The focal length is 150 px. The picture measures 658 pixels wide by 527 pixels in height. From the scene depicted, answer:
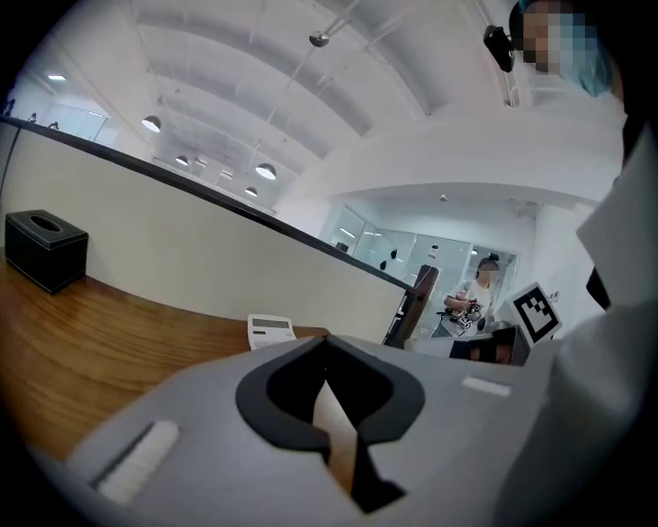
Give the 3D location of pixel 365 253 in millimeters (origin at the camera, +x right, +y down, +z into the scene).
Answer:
(1017, -197, 4242)

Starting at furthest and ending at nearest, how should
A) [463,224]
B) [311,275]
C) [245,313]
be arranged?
[463,224]
[311,275]
[245,313]

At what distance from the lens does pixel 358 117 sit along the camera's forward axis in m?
2.181

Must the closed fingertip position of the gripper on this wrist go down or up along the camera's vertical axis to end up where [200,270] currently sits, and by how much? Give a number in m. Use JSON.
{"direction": "up", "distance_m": 0.033}

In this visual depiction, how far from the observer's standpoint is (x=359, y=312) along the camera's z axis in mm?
623

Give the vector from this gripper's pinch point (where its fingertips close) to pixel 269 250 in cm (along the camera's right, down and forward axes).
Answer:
(-14.8, -7.8, 24.6)

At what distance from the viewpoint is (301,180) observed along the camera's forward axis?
4.259 metres

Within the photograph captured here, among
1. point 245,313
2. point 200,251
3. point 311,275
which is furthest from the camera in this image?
point 311,275

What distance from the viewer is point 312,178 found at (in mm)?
3772

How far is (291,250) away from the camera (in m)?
0.387

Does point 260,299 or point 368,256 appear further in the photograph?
point 368,256

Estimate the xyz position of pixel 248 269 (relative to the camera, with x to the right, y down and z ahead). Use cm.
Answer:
(-18.7, 1.9, 33.7)

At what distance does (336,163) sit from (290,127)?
1335mm

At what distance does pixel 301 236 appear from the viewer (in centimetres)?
39.5

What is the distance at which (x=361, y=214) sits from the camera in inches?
154.24

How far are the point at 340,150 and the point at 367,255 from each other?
274.4 centimetres

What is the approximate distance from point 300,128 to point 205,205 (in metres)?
3.724

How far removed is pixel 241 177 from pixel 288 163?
6.727ft

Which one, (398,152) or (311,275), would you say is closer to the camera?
(311,275)

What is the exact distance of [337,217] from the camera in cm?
341.1

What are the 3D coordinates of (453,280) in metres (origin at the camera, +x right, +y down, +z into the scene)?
(2.493, 0.393, 2.602)

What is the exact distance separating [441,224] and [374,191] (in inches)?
67.90

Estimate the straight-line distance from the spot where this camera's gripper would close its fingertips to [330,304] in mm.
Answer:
416

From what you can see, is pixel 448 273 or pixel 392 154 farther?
pixel 448 273

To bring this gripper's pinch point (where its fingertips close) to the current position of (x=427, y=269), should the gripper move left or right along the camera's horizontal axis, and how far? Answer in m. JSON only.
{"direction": "right", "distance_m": 0.888}

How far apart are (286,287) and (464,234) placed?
347.0 centimetres

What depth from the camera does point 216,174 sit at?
4.096 m
